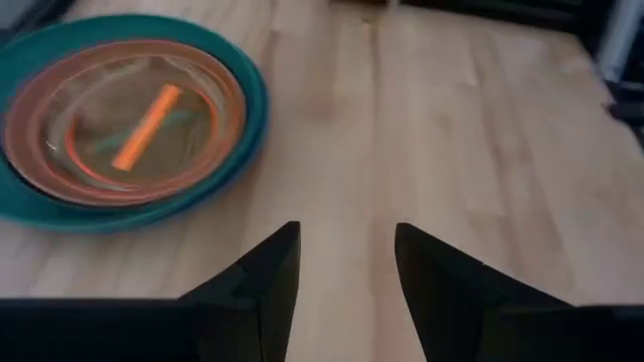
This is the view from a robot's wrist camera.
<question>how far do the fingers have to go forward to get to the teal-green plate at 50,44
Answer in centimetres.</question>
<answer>Approximately 22.6 cm.</answer>
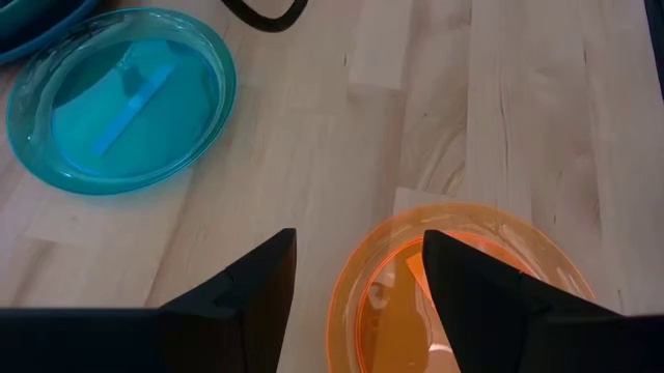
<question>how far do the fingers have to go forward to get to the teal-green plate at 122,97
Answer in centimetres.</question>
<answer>Approximately 15.6 cm.</answer>
